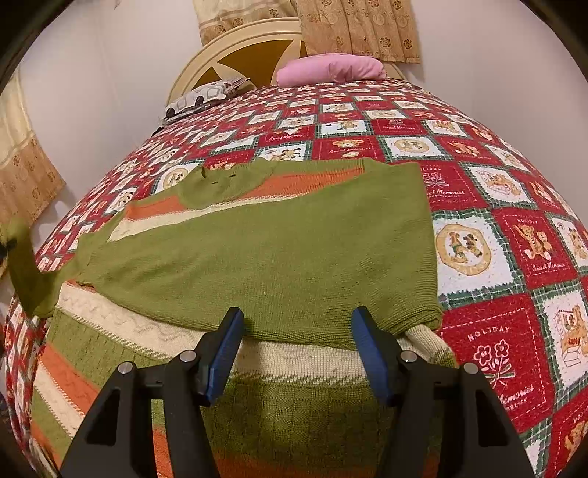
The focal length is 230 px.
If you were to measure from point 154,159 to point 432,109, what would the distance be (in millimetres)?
764

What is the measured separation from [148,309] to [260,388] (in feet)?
0.36

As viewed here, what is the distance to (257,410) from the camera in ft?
0.30

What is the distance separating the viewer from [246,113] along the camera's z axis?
0.58m

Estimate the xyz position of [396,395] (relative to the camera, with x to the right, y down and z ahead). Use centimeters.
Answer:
(3.2, 4.5, 5.7)

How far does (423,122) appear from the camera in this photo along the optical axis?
0.32m

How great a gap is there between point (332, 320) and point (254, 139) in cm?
34.9

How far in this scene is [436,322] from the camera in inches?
3.88

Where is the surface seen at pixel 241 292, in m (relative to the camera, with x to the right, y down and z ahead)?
(-0.034, 0.024, 0.141)

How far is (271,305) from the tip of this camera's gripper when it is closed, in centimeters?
1.7

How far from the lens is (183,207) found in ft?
0.82

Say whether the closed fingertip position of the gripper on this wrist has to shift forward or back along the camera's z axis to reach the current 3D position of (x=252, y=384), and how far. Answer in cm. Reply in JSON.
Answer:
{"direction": "back", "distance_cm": 2.9}

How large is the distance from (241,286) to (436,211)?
6.62 inches

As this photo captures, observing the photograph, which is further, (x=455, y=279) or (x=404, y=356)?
(x=455, y=279)

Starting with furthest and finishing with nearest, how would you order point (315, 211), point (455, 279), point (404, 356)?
point (315, 211) > point (455, 279) > point (404, 356)

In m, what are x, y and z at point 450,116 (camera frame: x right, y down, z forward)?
(0.353, -0.313, 0.353)

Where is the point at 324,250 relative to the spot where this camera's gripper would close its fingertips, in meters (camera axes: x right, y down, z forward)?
(0.019, -0.039, 0.025)

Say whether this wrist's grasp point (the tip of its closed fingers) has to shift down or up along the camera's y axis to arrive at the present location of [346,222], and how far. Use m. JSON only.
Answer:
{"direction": "up", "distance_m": 0.061}

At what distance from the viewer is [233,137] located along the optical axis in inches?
16.67

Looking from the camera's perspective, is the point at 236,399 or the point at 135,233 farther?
the point at 135,233

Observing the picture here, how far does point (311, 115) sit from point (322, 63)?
69.6 cm

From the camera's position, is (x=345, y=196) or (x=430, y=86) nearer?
(x=345, y=196)

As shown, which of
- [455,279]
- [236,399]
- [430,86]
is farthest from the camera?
[430,86]

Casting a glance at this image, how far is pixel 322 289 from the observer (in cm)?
13.2

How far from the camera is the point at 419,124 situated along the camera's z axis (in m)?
0.31

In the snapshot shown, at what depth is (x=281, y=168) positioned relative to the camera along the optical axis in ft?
0.85

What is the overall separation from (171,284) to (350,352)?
138mm
